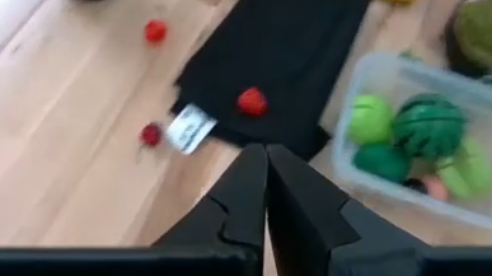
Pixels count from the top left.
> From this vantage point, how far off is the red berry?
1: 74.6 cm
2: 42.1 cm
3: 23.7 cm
2
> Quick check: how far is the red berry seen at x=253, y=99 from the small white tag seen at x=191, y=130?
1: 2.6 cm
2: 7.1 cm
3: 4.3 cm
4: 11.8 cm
2
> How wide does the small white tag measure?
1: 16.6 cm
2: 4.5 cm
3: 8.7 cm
2
